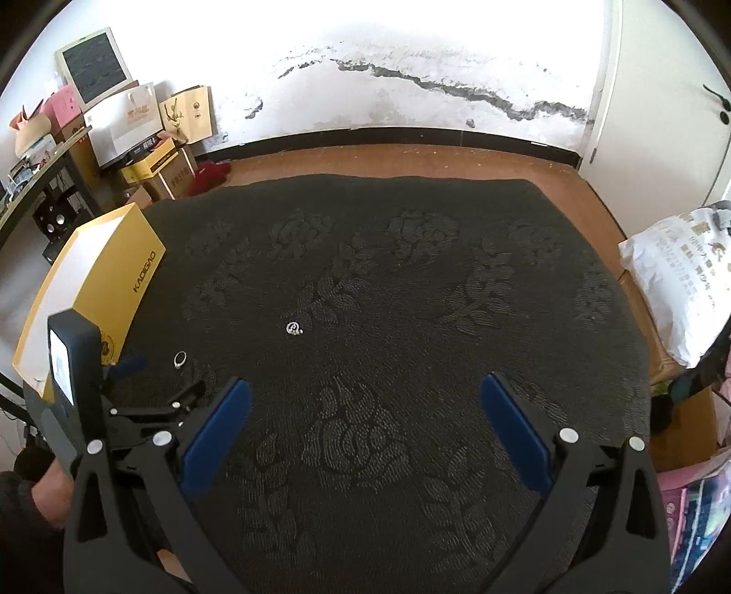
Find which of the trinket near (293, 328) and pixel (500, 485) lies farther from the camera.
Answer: the trinket near (293, 328)
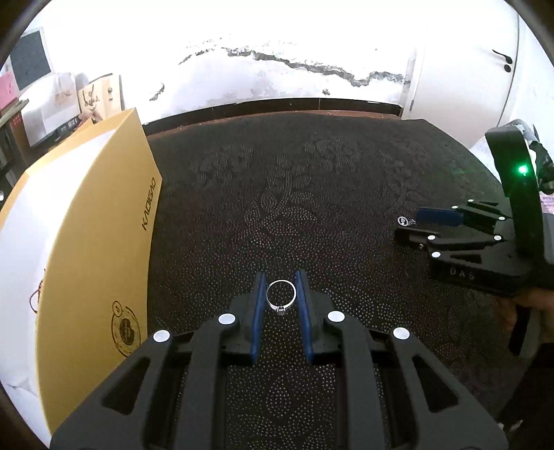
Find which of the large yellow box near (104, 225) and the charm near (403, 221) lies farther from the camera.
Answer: the charm
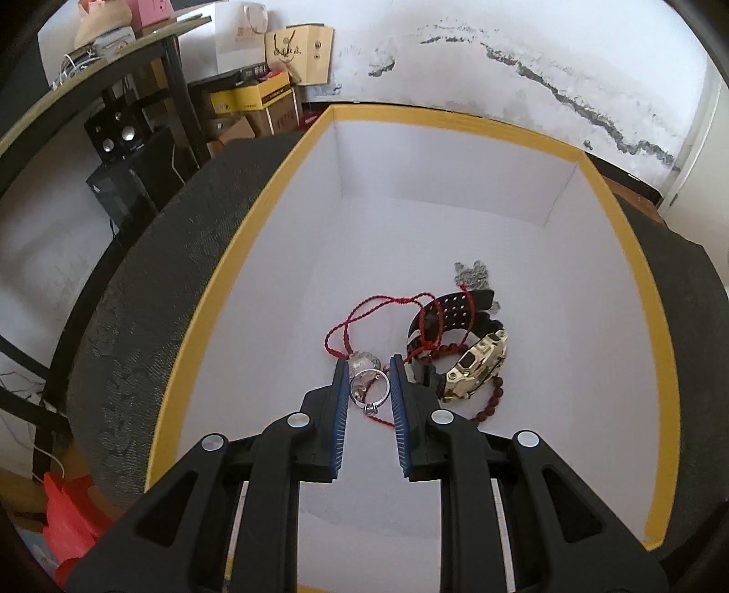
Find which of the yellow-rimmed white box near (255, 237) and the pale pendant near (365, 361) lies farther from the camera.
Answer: the pale pendant
